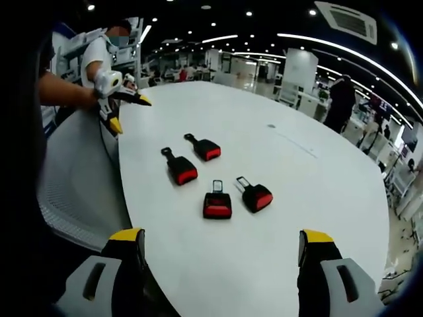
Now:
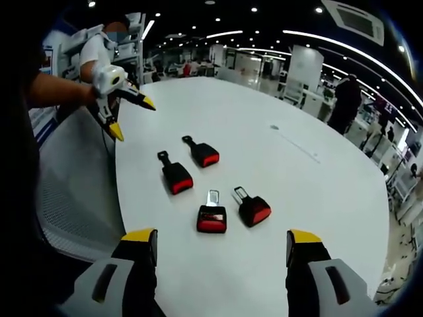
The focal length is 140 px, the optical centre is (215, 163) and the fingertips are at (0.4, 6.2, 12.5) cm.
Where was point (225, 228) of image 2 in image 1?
[230, 214]
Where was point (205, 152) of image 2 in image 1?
[207, 147]
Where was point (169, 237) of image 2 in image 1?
[176, 223]
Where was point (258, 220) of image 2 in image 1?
[261, 206]
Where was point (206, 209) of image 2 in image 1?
[211, 196]
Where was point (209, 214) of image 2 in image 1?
[214, 201]
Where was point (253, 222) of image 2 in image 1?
[257, 208]
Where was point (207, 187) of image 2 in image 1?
[211, 178]
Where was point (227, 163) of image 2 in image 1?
[228, 157]
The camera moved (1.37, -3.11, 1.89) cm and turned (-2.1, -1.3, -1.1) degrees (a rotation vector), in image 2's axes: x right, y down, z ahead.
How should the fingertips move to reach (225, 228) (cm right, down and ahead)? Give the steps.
In image 1: (230, 214)
Lens distortion: too large to triangulate
Estimated depth ~ 22.1 cm
Right of the camera ~ 1.6 cm
Down from the camera ~ 11.2 cm
From the fingertips = (right, down, depth) - fingertips = (1.6, 11.2, 22.1) - (0.4, 6.2, 12.5) = (1.2, 5.0, 9.6) cm
Between the fingers? no
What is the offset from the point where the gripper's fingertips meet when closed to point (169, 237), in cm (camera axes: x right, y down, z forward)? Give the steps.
In image 1: (176, 223)
Lens distortion: too large to triangulate
Estimated depth ~ 21.4 cm
Right of the camera ~ -8.1 cm
Down from the camera ~ 13.1 cm
From the fingertips = (right, down, depth) - fingertips = (-8.1, 13.1, 21.4) - (0.4, 6.2, 12.5) = (-8.5, 6.9, 8.9) cm
Between the fingers? no
